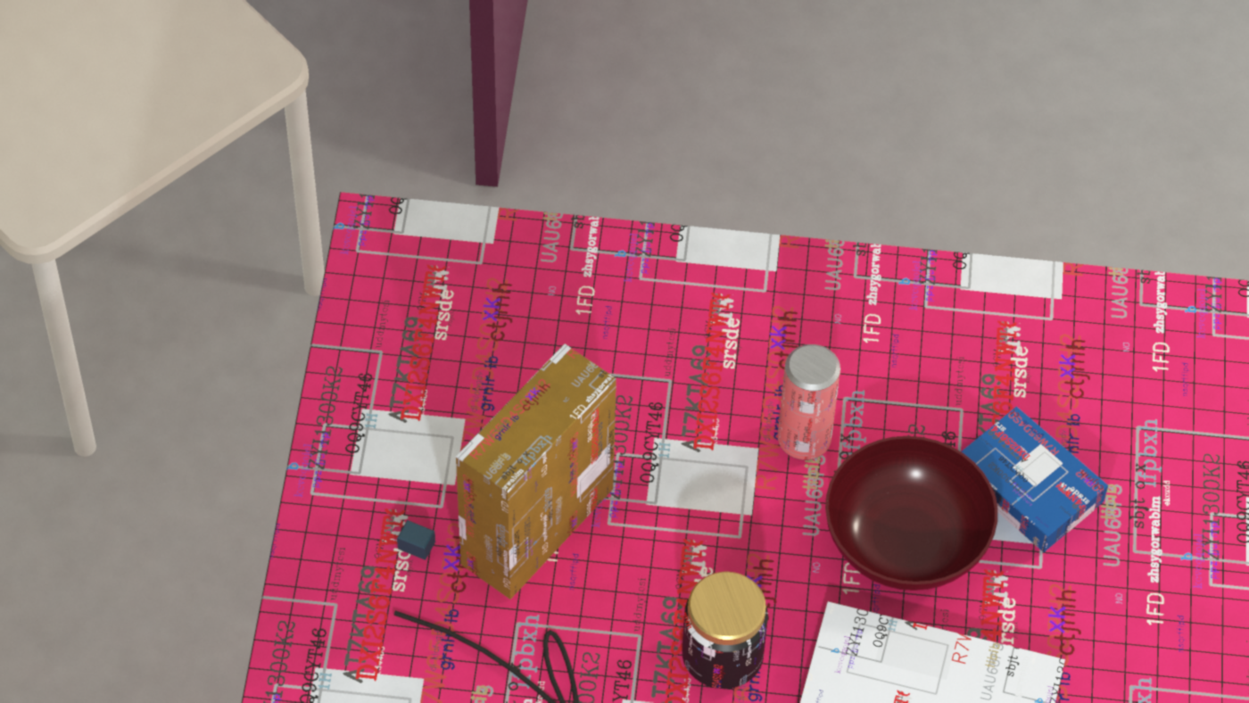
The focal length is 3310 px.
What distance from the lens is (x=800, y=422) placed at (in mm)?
3203

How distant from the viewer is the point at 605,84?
460.5 centimetres

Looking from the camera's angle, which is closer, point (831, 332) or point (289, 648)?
point (289, 648)

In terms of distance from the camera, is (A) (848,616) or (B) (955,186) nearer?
(A) (848,616)

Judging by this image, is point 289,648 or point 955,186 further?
point 955,186

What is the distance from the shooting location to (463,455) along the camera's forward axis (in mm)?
3023

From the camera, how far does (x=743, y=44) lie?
4648 millimetres

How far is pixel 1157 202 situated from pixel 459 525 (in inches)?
66.12

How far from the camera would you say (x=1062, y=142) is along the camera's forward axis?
4562 millimetres

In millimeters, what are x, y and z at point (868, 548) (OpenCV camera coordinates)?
(236, 190, 3202)

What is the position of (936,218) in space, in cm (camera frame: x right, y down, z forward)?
(42.3, -18.1, 448.7)

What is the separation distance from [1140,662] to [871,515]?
29.5 centimetres

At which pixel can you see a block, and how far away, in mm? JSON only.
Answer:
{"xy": [416, 540], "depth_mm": 3176}

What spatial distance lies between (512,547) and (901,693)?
389 mm

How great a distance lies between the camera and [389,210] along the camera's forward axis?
3422 mm

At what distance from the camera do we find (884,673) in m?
3.108

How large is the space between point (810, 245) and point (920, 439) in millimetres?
291

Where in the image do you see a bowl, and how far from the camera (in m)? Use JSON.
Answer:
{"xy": [911, 512], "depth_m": 3.226}

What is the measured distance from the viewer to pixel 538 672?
312.7 cm
